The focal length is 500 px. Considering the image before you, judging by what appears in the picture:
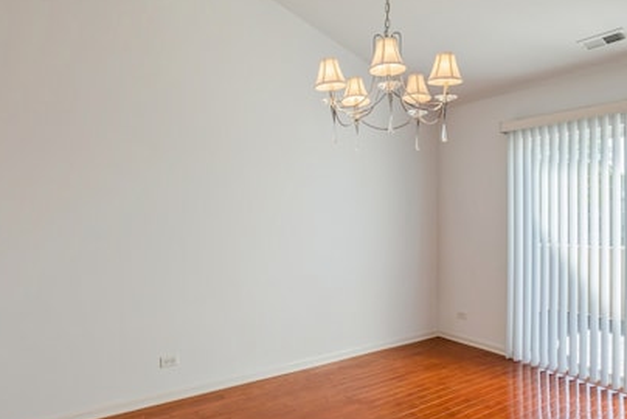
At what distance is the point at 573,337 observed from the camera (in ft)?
13.7

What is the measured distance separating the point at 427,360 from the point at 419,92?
303cm

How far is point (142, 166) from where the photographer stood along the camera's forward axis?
3727 mm

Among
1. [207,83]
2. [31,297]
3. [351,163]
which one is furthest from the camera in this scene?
[351,163]

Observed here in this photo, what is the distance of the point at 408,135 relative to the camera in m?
5.26

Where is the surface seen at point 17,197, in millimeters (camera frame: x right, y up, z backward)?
(-1914, 79, -3286)

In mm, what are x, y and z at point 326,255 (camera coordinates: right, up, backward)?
(130, -430, -4707)

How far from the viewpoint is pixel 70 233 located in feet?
11.4

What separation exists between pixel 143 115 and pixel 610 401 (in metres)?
4.08

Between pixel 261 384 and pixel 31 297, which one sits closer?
pixel 31 297

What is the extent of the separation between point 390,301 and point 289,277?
1.28 metres

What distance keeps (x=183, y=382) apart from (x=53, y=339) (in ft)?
3.36

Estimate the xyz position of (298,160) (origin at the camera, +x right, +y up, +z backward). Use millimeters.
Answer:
(-130, 449, -4520)

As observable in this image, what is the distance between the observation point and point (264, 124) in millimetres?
4323

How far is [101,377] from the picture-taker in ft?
11.8

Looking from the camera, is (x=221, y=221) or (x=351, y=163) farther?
(x=351, y=163)

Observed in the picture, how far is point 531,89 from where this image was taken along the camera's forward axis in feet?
14.8

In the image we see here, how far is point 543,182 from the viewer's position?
4.42 metres

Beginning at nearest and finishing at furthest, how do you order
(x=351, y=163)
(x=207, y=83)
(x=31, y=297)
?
(x=31, y=297)
(x=207, y=83)
(x=351, y=163)

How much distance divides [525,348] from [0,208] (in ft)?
14.4

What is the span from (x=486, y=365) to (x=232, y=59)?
3.55 meters

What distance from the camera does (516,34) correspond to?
382 centimetres

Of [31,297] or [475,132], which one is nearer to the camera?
[31,297]
